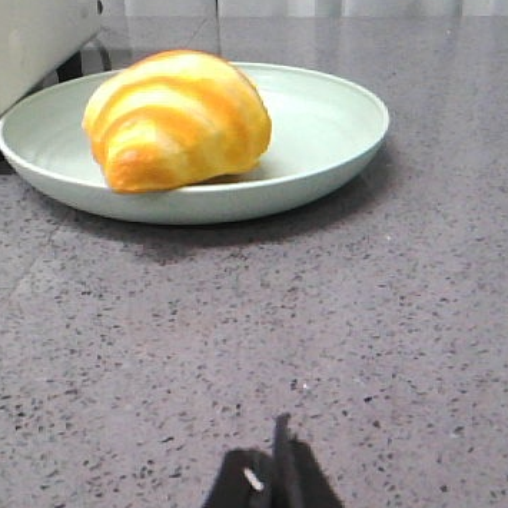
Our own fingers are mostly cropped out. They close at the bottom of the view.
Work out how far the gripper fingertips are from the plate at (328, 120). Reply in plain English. Something like 12.6 inches.
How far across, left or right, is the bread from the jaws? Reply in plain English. 1.4 inches to the left or so.
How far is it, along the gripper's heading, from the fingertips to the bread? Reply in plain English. 7.4 inches.
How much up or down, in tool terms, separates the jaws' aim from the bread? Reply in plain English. 1.7 inches up in the tool frame.
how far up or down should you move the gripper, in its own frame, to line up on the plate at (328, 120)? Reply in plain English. Shift 1.2 inches up.
